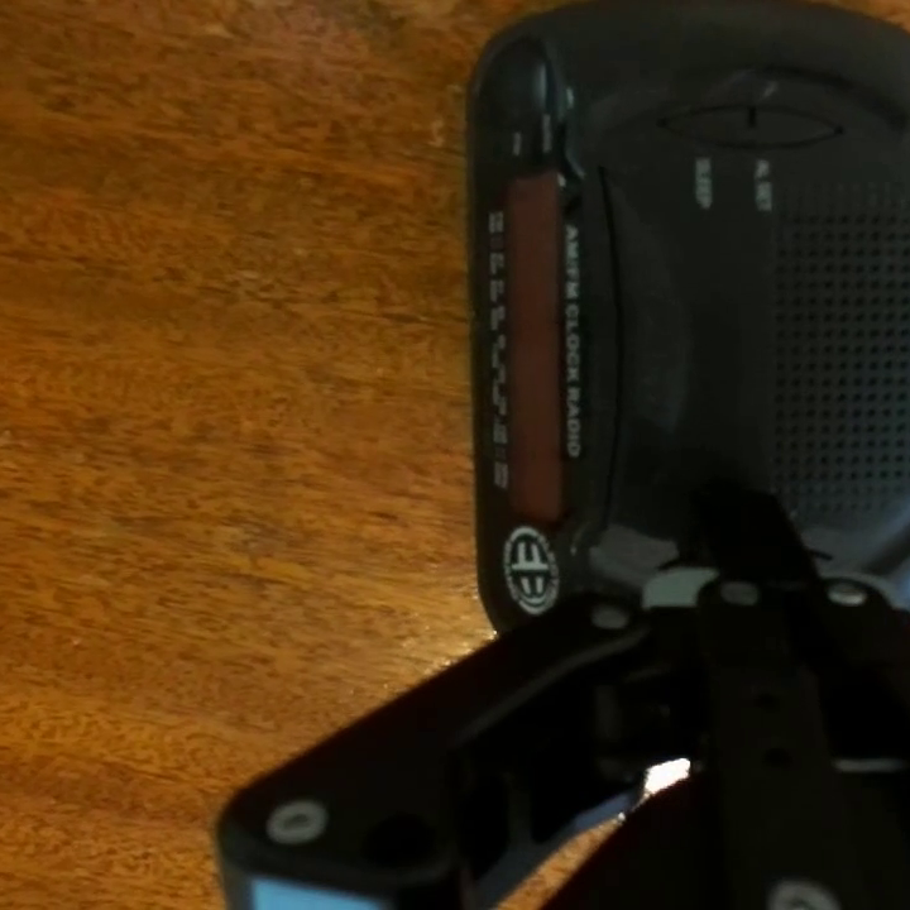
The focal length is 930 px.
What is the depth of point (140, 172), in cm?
21.4
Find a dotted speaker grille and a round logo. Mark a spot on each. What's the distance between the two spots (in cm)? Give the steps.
Dotted speaker grille: pixel (865, 298), depth ≈ 17.0 cm
Round logo: pixel (527, 554), depth ≈ 19.6 cm
Offset in the image plane ≈ 8.0 cm
Depth offset = 19.6 - 17.0 = 2.6 cm
Distance = √(offset in the image plane² + depth offset²) = √(8.0² + 2.6²) = 8.4 cm
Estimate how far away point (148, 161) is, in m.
0.213
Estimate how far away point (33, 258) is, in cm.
21.7
